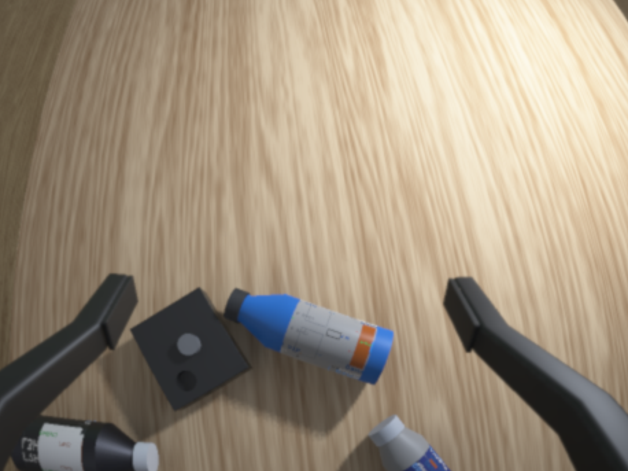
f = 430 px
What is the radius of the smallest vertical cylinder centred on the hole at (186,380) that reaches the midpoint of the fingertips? roughly 4 inches
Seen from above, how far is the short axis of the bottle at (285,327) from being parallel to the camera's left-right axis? roughly 71 degrees
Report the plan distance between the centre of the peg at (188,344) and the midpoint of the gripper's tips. roughly 4 inches
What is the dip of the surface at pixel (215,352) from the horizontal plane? roughly 0 degrees
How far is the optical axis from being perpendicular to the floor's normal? roughly 71 degrees
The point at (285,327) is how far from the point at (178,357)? roughly 4 inches
